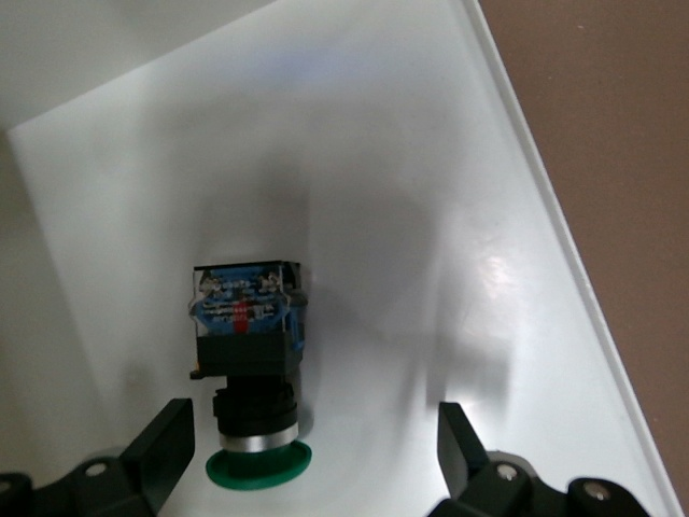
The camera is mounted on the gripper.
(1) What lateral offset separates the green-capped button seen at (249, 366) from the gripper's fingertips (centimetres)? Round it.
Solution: For the green-capped button seen at (249, 366): 2 centimetres left.
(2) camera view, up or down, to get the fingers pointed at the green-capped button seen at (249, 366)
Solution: Should be up.
